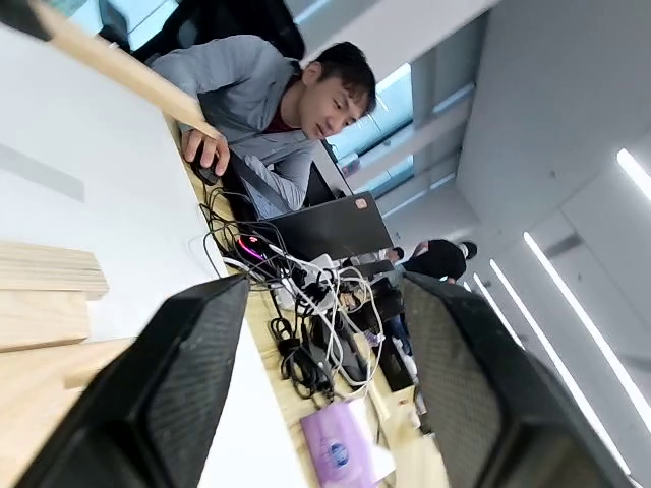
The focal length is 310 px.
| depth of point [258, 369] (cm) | 41.2 |
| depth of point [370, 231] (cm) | 73.7 |
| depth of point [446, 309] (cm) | 7.1 |
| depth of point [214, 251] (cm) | 46.4 |
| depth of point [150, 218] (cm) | 37.2 |
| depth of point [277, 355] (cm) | 49.6 |
